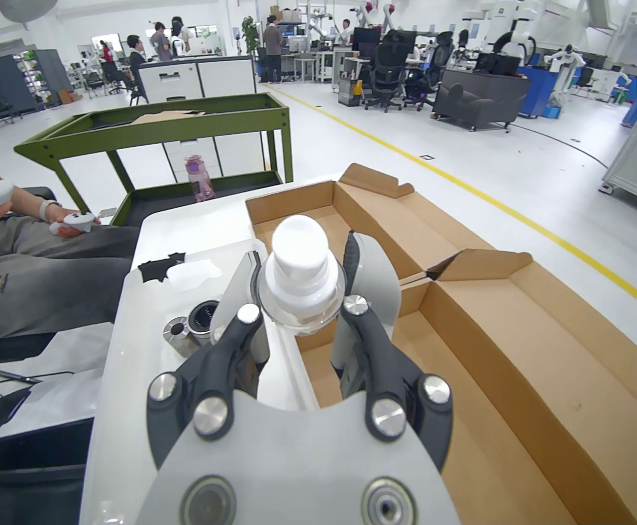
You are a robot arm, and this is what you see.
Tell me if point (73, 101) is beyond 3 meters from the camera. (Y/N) Y
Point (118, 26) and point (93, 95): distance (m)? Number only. 1.642
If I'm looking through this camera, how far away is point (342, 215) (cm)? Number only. 55.5
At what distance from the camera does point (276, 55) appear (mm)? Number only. 5429
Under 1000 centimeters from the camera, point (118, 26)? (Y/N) Y
